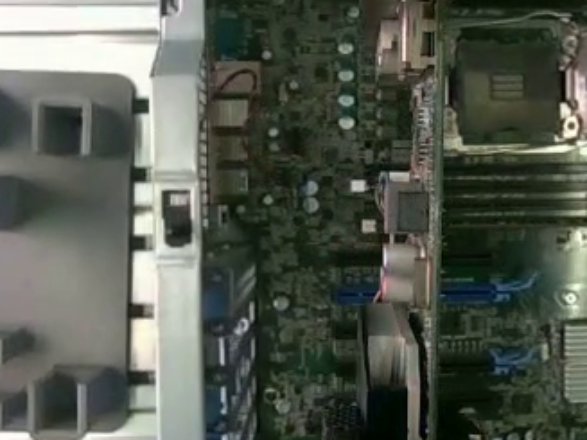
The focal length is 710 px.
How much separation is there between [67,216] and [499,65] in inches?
10.33

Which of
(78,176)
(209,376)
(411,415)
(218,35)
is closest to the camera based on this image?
(411,415)

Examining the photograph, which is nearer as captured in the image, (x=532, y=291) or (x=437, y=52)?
(x=437, y=52)

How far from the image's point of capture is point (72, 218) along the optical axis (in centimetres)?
42.2

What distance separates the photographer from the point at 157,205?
25.3 cm

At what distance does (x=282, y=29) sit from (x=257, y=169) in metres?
0.08

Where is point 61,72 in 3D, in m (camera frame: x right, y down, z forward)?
(-0.132, -0.085, 0.419)

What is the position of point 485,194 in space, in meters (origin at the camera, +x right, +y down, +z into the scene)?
(0.109, -0.014, 0.392)

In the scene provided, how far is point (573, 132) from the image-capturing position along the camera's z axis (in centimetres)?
38.3

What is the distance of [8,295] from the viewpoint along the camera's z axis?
425 millimetres

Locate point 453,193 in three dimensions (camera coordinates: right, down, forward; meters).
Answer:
(0.091, -0.015, 0.394)

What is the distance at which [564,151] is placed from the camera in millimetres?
389

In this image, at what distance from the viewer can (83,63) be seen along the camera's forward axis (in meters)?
0.42

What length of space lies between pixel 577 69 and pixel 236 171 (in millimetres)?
197

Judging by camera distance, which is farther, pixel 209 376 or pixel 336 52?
pixel 336 52

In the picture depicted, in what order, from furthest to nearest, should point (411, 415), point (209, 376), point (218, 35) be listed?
point (218, 35) > point (209, 376) > point (411, 415)

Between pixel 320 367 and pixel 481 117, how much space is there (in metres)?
0.17

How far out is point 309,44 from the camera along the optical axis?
39.6 cm

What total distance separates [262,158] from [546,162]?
0.526 feet

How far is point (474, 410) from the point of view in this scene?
39.8cm

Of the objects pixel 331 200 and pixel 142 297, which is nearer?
pixel 331 200

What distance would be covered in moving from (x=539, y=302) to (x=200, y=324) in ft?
0.73

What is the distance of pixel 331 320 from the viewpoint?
40.1cm
